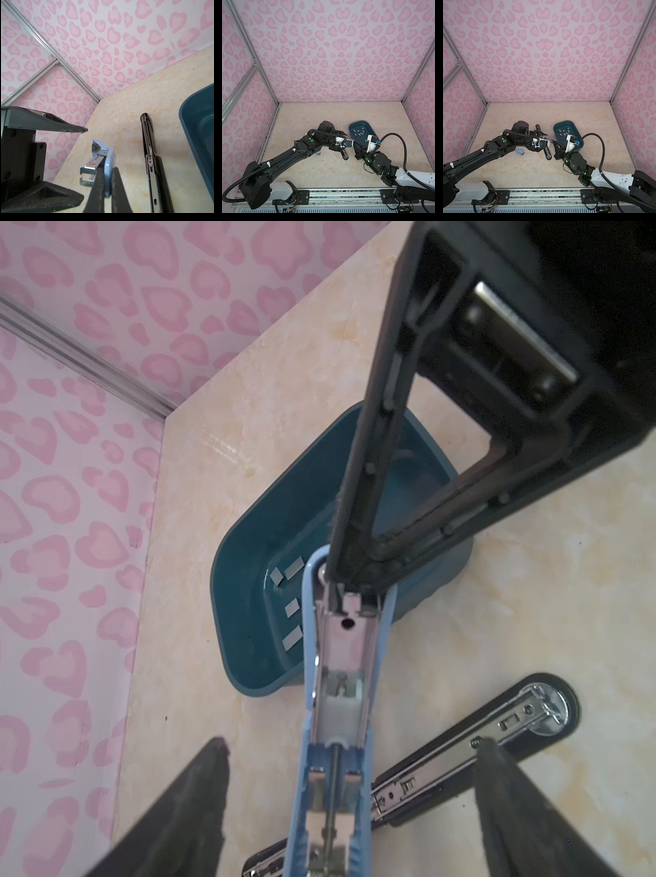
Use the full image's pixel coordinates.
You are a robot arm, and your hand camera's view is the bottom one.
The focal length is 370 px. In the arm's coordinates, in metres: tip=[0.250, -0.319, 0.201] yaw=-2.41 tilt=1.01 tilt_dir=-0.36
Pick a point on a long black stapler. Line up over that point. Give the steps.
Long black stapler: pixel (442, 763)
Where the gripper would land: (373, 754)
Error right in the image ≈ -0.041 m, ignoring height (the point only appears right of the landing spot because of the viewpoint)
Error up in the image ≈ -0.019 m
Image right, in the arm's axes = (cos(yaw), sin(yaw)) = (cos(-2.41), sin(-2.41)) = (-0.744, -0.668)
Image up, in the arm's axes = (-sin(yaw), cos(yaw)) = (0.668, -0.744)
Move = error right × image right + error up × image up = -0.041 × (-0.744, -0.668) + (-0.019) × (0.668, -0.744) = (0.018, 0.042) m
Goal = tip + move = (0.250, -0.319) + (0.018, 0.042) = (0.268, -0.277) m
Distance to move = √(0.018² + 0.042²) = 0.046 m
Lined up to begin with (within 0.02 m)? 0.046 ≥ 0.02, so no
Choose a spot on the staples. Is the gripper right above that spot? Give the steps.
Staples: pixel (291, 612)
Where the gripper would land: (373, 754)
Error right in the image ≈ -0.196 m
Error up in the image ≈ 0.096 m
Image right, in the arm's axes = (cos(yaw), sin(yaw)) = (cos(-2.41), sin(-2.41)) = (-0.744, -0.668)
Image up, in the arm's axes = (-sin(yaw), cos(yaw)) = (0.668, -0.744)
Move = error right × image right + error up × image up = -0.196 × (-0.744, -0.668) + 0.096 × (0.668, -0.744) = (0.210, 0.060) m
Goal = tip + move = (0.250, -0.319) + (0.210, 0.060) = (0.460, -0.259) m
Distance to move = √(0.210² + 0.060²) = 0.218 m
Lined up (within 0.02 m)? 0.218 ≥ 0.02, so no
